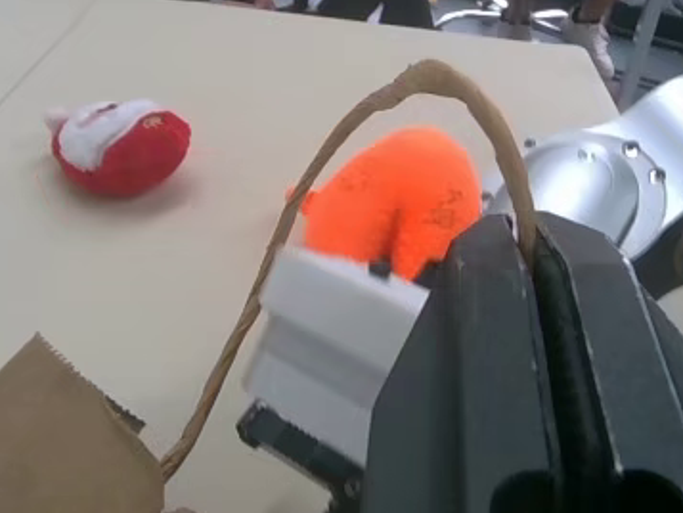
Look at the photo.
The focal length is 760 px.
depth reading for the point at <538, 399> (cm): 6.3
closest between the point at <588, 353> and the point at <356, 278>: point at <588, 353>
the point at <678, 276> depth (from camera) (cm): 23.7
lens-to-point at <664, 201> distance (cm): 22.6
the point at <134, 217> range from camera (cm): 40.9
distance from camera to the point at <41, 64> (cm): 54.4
